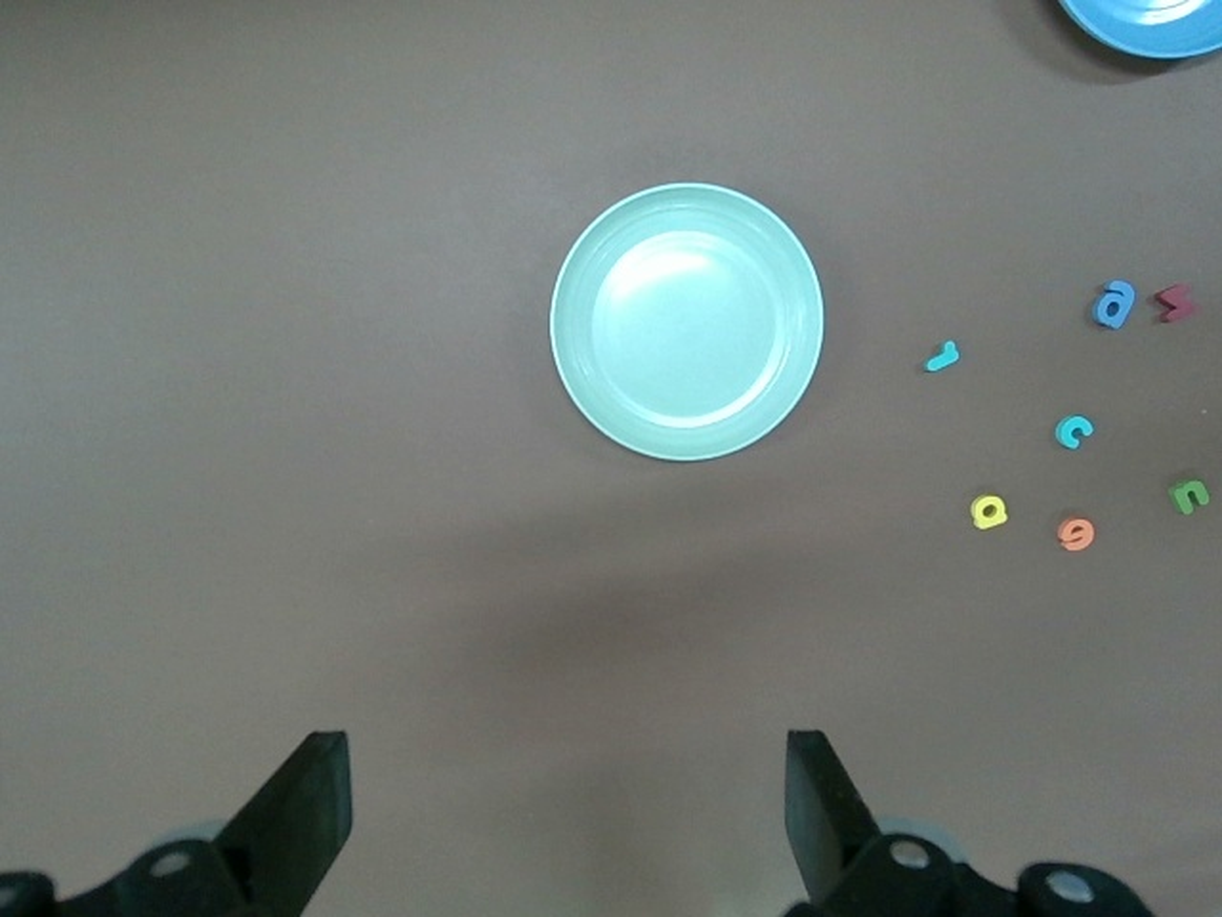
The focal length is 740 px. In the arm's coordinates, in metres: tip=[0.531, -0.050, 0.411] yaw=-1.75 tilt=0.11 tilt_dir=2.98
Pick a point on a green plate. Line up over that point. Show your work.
Green plate: pixel (684, 300)
Going straight down, the gripper lands at: (602, 441)
Error right in the picture ≈ 0.063 m
Error up in the picture ≈ 0.104 m
Picture right, in the arm's axes = (cos(yaw), sin(yaw)) = (cos(-1.75), sin(-1.75)) = (-0.178, -0.984)
Picture up, in the arm's axes = (-sin(yaw), cos(yaw)) = (0.984, -0.178)
Move = error right × picture right + error up × picture up = 0.063 × (-0.178, -0.984) + 0.104 × (0.984, -0.178) = (0.091, -0.081) m
Target = tip + move = (0.531, -0.050) + (0.091, -0.081) = (0.622, -0.131) m
Length of the move = √(0.091² + (-0.081)²) = 0.122 m
Lined up to begin with (within 0.02 m)? 0.122 ≥ 0.02, so no
